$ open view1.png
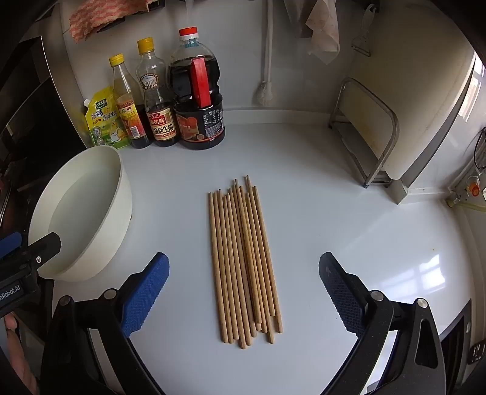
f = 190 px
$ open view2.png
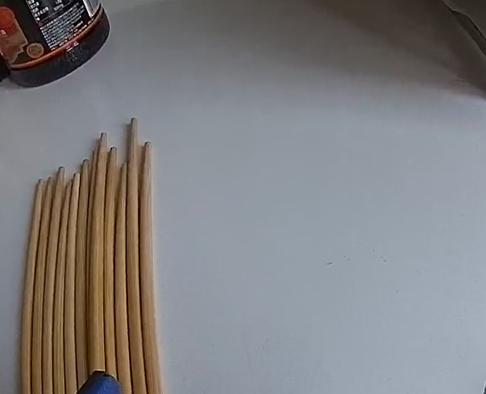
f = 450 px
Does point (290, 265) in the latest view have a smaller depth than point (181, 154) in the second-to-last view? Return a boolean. True
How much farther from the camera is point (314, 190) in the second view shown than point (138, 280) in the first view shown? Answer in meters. 0.161 meters.
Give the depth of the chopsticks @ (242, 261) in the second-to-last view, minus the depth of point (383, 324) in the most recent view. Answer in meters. 0.067 meters.
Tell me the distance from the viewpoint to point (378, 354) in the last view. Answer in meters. 0.178 meters.
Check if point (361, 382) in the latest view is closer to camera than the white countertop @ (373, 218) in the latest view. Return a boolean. True
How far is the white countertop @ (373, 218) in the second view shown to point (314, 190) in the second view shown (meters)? 0.035 meters.
